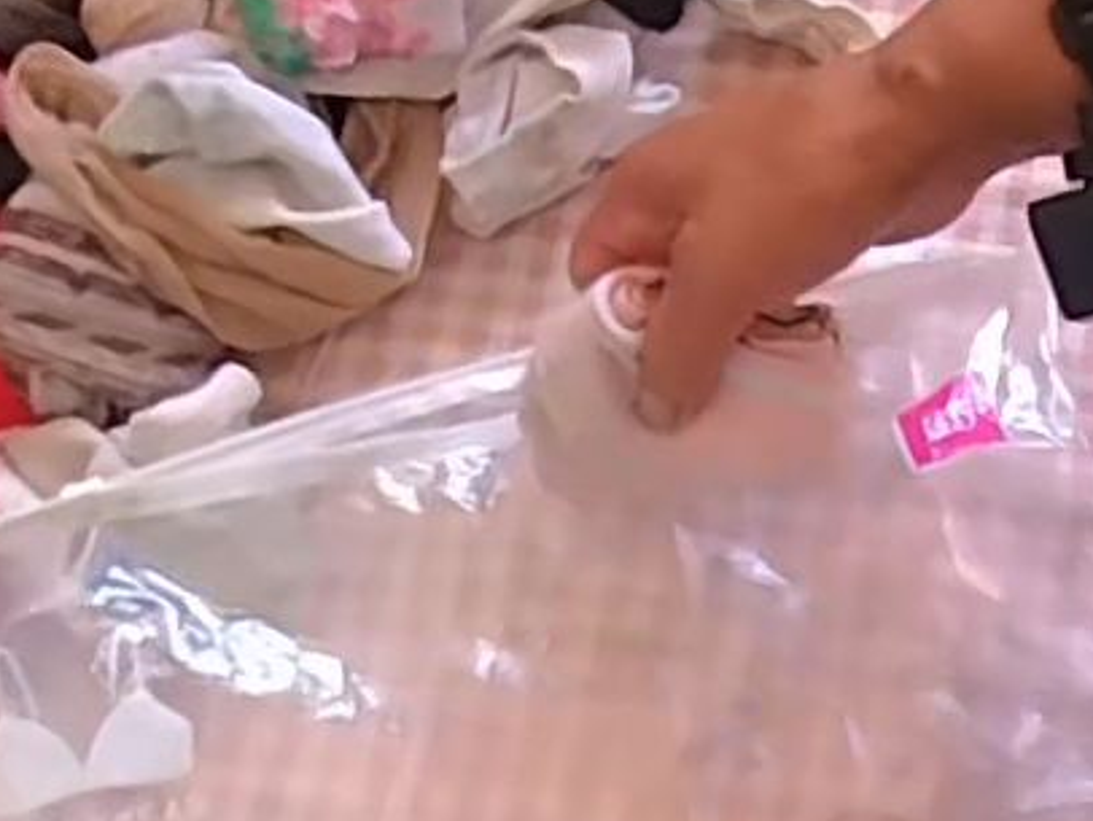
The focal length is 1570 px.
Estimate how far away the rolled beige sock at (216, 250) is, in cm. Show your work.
Edge pixels: (8, 134), (440, 201)
Physical span ≈ 13.6 cm
Apparent span = √((440 - 8)² + (201 - 134)²) = 437 px
Distance = focal length · physical span / apparent span = 1570 · 13.6 / 437 = 48.9 cm
